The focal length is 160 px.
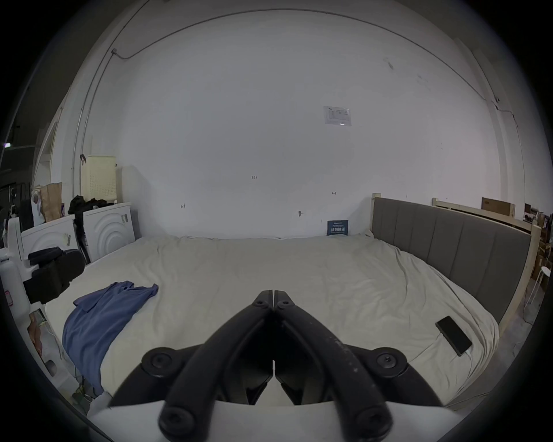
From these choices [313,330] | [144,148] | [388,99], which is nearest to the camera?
[313,330]

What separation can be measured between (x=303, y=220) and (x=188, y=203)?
3.145 ft

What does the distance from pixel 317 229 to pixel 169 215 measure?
1285mm

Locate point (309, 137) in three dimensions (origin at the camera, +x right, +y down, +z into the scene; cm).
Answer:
(24.6, -63.6, 112.0)

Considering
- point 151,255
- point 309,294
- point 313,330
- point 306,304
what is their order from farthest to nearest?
point 151,255
point 309,294
point 306,304
point 313,330

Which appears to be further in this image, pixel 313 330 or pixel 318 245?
pixel 318 245

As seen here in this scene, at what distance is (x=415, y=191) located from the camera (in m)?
1.159

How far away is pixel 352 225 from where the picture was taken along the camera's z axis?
4.062 ft

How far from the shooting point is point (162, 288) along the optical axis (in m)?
0.517

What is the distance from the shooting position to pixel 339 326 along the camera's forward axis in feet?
1.231

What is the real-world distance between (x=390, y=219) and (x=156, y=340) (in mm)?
1256

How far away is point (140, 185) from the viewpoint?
1.222 metres

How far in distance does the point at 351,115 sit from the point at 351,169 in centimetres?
46.3

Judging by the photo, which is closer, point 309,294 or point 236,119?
point 309,294

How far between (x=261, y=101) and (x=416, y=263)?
1.469 metres

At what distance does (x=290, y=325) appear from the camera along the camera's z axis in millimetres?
69

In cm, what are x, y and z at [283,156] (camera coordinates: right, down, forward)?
(4.8, -48.2, 115.7)

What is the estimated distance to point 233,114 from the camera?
3.581ft

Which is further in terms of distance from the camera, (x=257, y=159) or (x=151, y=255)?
(x=257, y=159)

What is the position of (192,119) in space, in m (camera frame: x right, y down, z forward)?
(-0.716, -0.868, 1.099)

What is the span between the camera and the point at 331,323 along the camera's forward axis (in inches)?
15.42

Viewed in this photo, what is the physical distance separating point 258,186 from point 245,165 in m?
0.197

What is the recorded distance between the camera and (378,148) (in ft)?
3.632
